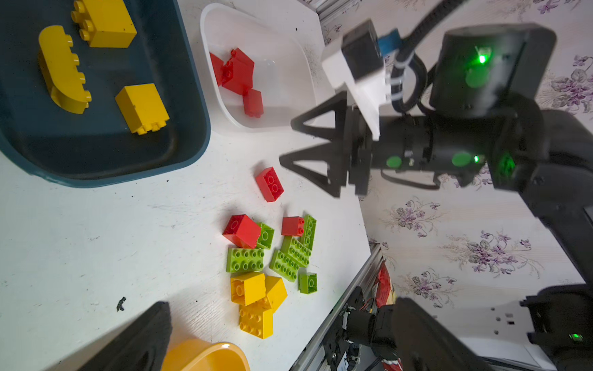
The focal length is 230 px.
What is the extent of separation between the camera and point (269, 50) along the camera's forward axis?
423mm

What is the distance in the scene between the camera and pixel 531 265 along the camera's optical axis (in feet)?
1.997

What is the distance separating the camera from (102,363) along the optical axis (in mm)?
61

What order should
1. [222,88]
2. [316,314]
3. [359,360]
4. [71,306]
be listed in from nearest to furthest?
[71,306] → [222,88] → [316,314] → [359,360]

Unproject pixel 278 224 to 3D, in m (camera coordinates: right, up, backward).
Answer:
(-0.035, -0.068, -0.425)

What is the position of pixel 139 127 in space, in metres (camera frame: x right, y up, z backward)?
(-0.169, 0.058, -0.237)

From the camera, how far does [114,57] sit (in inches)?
9.58

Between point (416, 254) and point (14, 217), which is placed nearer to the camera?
point (14, 217)

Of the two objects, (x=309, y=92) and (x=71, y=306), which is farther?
(x=309, y=92)

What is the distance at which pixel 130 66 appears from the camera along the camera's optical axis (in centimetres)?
25.5

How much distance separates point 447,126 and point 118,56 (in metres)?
0.357

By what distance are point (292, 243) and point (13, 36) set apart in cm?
40.2

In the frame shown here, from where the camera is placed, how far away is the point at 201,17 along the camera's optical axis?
270mm

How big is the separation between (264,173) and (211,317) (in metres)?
0.211

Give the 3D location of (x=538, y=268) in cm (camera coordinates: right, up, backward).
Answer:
(59.8, -19.2, -60.3)

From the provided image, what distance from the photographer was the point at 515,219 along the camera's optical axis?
0.605m

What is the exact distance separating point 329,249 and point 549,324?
345 mm

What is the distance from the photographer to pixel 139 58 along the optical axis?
26.3cm

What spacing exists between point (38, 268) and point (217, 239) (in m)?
0.173

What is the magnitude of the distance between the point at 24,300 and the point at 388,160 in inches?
13.37

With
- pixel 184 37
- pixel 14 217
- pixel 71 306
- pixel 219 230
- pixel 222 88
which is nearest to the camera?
pixel 14 217

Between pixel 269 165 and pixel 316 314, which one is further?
pixel 316 314

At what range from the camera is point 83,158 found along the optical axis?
0.699ft
